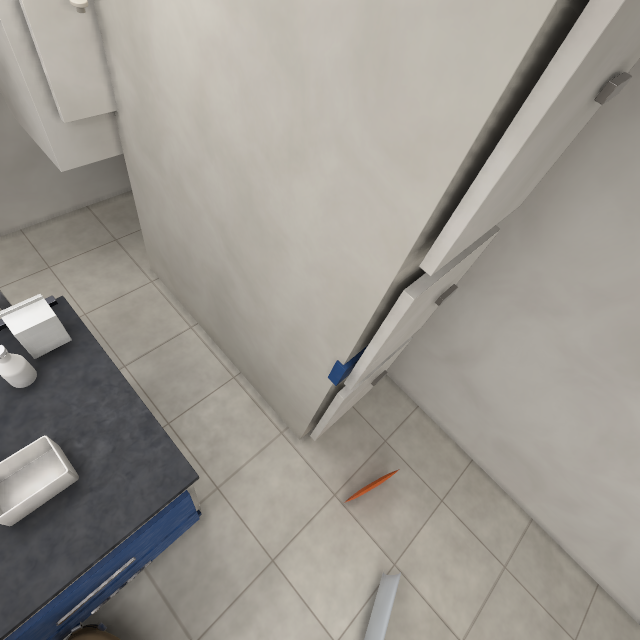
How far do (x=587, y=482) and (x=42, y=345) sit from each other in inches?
95.11

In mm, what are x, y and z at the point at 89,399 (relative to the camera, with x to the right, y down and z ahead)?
(-795, 274, 1345)

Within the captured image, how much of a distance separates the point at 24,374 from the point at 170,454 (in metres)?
0.541

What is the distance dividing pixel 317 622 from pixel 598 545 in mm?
1502

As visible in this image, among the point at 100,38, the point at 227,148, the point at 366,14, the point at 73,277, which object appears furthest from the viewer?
the point at 73,277

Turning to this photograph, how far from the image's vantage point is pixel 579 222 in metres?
1.329

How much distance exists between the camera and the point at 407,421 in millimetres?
2480

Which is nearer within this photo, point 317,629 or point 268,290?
point 268,290

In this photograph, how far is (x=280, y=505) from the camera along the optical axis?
6.784ft

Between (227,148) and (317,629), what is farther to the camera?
(317,629)

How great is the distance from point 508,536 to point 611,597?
625mm

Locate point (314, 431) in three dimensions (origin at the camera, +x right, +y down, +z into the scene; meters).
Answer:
(-0.030, 0.604, 2.112)

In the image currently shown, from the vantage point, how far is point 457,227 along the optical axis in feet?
2.784

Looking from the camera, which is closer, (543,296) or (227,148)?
(227,148)

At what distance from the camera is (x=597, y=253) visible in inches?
52.70

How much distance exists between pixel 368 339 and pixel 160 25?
120.5 cm

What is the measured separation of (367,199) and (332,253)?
9.51 inches

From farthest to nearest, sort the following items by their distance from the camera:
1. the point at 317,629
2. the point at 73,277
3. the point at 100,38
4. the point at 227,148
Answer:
the point at 73,277, the point at 317,629, the point at 100,38, the point at 227,148

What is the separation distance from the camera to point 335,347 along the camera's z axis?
1.429m

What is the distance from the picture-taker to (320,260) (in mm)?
1220

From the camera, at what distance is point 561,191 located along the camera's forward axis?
132.1 cm

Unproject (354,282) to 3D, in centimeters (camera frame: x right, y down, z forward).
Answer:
(10.2, -11.1, 115.5)

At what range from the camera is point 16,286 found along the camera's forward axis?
242.0cm
